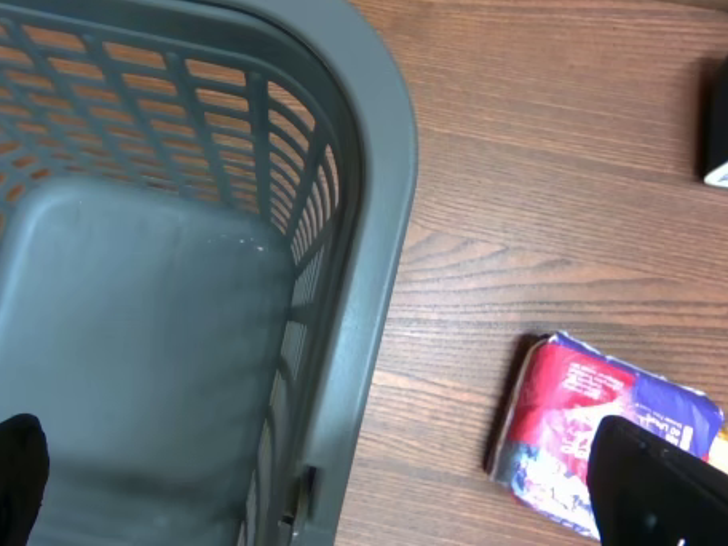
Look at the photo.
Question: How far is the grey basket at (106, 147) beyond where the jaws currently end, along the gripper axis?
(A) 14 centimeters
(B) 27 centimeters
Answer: (B)

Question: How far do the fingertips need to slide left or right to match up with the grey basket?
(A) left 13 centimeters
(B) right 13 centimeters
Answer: (A)

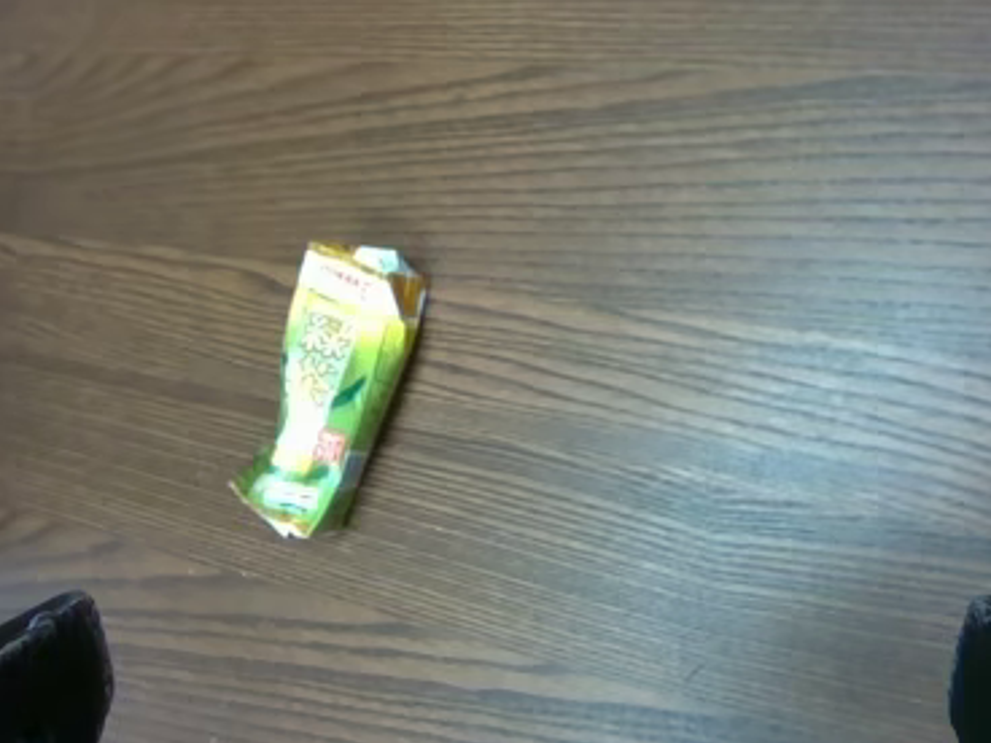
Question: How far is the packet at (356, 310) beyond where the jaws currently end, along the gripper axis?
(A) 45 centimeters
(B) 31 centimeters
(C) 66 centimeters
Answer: (B)

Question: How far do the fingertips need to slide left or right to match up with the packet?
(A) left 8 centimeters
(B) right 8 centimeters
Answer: (A)

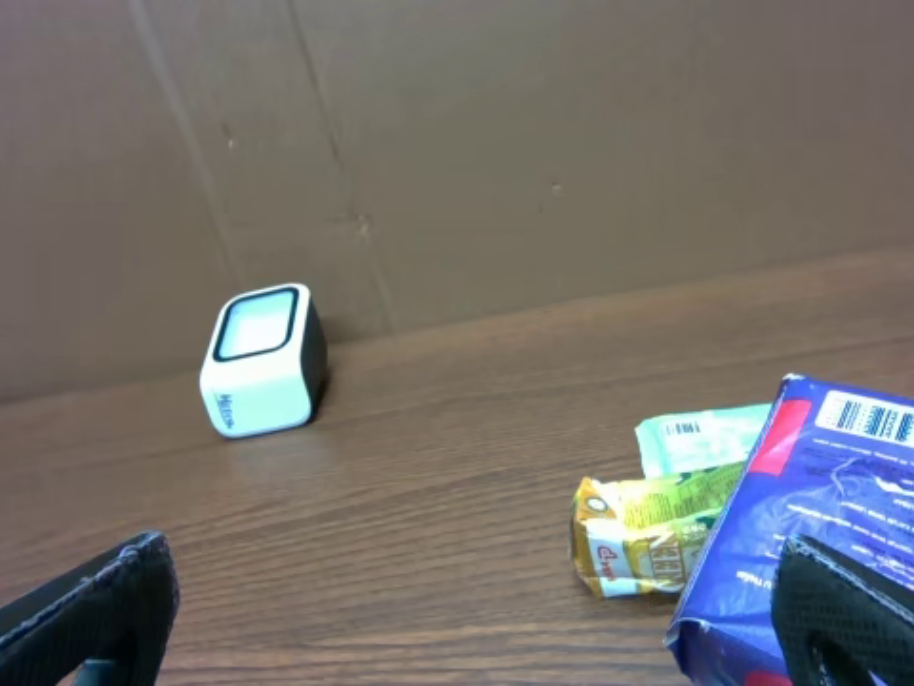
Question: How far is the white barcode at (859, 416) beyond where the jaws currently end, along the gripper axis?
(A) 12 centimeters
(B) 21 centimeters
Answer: (A)

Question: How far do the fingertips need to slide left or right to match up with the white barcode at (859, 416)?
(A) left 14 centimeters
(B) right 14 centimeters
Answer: (B)

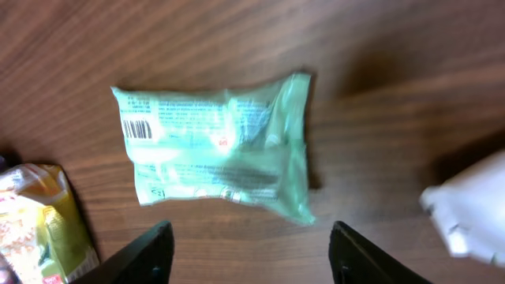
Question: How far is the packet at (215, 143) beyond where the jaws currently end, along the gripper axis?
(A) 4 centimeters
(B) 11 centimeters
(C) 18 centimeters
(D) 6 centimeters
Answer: (D)

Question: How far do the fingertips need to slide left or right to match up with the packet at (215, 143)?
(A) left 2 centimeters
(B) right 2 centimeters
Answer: (A)

